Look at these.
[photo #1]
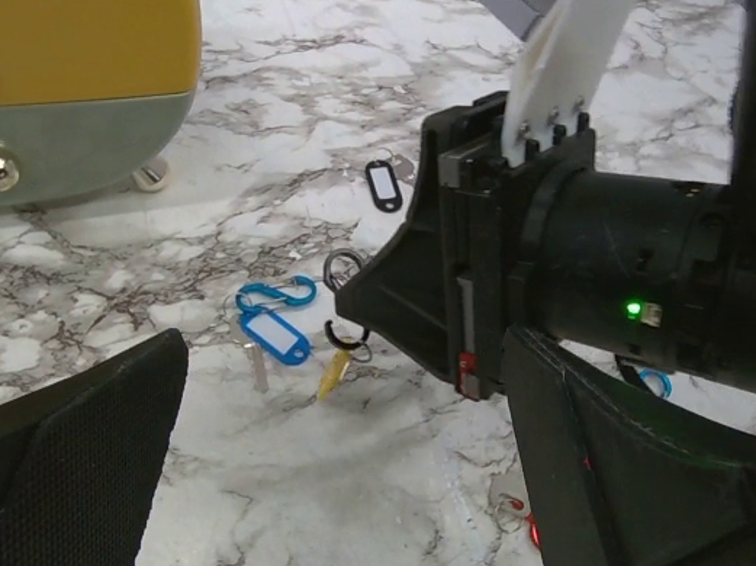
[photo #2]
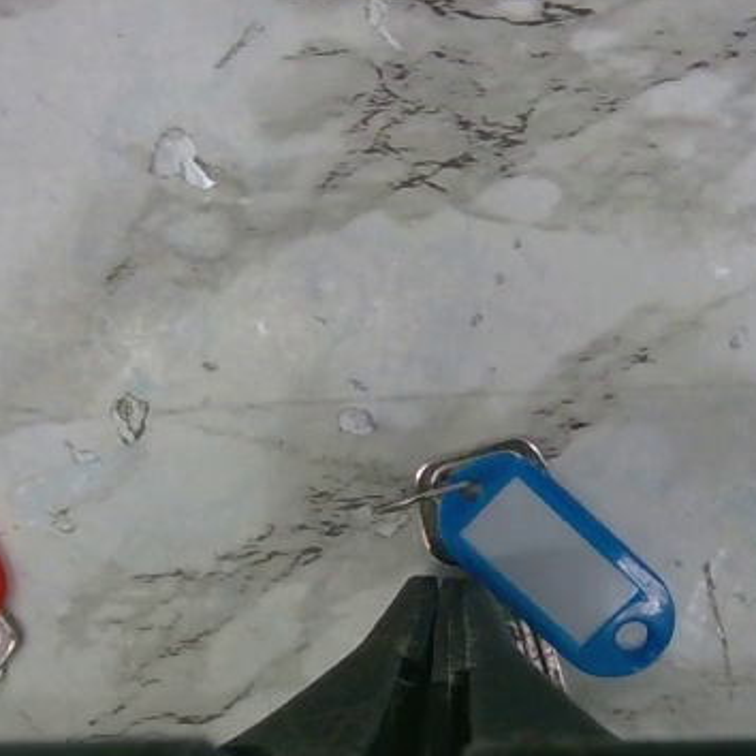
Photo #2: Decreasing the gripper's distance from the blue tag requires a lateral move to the right.
